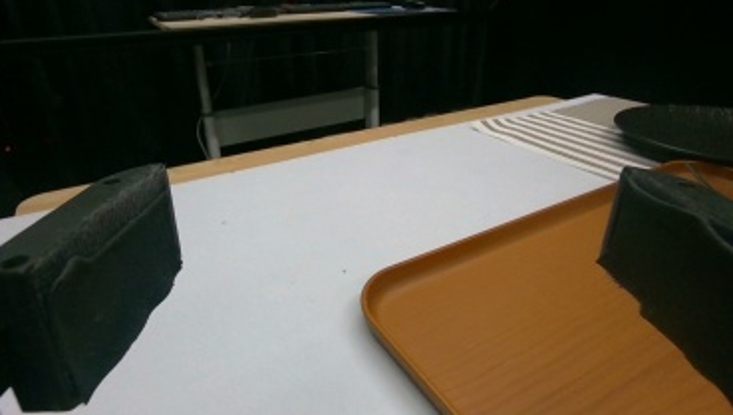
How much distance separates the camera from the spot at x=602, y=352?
0.219 m
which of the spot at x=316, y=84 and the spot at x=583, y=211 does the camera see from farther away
The spot at x=316, y=84
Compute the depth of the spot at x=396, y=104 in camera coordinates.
1.942 m
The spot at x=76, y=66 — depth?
1.386 m
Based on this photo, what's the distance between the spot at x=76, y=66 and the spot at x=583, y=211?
1.610 m
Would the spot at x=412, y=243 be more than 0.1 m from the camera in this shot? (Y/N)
Y
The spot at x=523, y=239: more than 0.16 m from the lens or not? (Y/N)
Y
